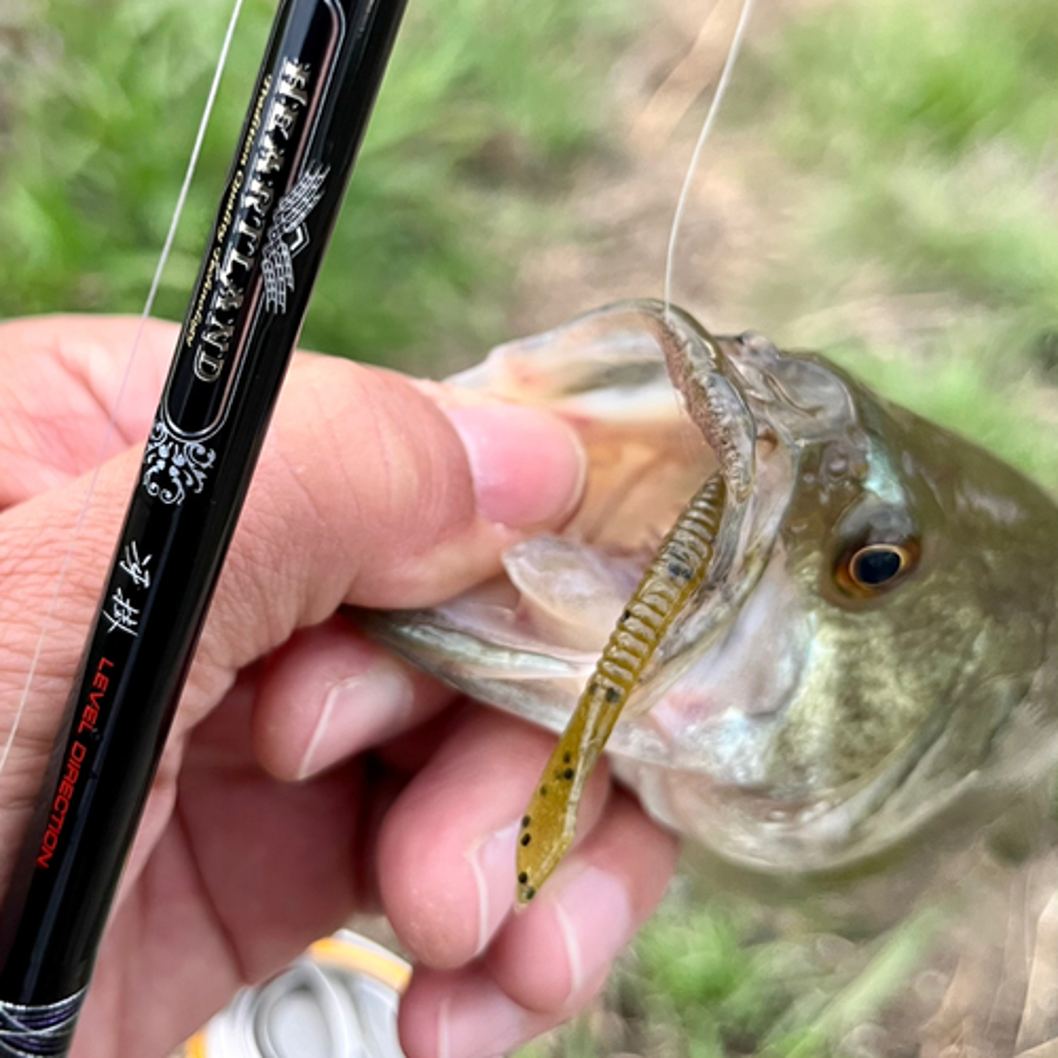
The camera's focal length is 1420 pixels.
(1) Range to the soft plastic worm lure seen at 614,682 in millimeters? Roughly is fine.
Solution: 169 millimeters
